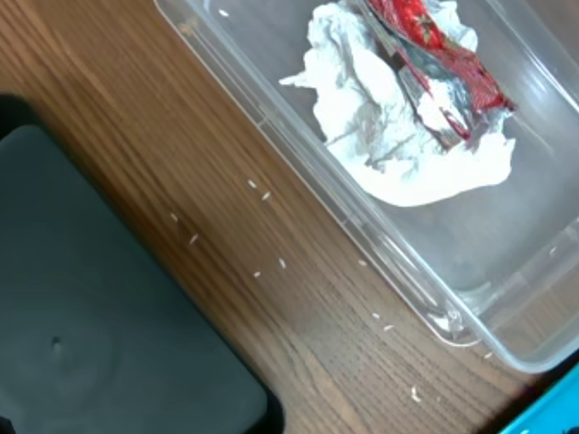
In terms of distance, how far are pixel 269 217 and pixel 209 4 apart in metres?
0.147

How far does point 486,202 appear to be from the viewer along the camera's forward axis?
1.248 feet

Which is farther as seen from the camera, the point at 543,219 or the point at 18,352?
the point at 543,219

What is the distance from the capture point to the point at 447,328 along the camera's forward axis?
0.374 m

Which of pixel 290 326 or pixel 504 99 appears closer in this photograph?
pixel 504 99

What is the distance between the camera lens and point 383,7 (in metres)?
0.336

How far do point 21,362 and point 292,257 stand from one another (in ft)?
0.620

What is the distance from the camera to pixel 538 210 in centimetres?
38.2

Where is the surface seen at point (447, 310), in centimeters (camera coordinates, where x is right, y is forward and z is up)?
(10.6, 37.4, -6.4)

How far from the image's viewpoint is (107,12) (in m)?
0.379

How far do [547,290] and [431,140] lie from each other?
0.452 feet

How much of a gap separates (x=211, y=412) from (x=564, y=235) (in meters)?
0.267

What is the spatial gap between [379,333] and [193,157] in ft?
0.561

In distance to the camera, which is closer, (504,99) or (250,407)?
(504,99)

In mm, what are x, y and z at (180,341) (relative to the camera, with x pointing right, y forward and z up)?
(-72, 363, -82)

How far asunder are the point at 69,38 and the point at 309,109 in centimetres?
16.5

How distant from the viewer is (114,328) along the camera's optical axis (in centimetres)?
36.1

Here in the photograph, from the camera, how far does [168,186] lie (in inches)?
14.67

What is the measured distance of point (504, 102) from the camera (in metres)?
0.340

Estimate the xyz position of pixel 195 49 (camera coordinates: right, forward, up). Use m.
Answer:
(-0.062, 0.380, 0.111)

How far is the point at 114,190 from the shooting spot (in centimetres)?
37.0
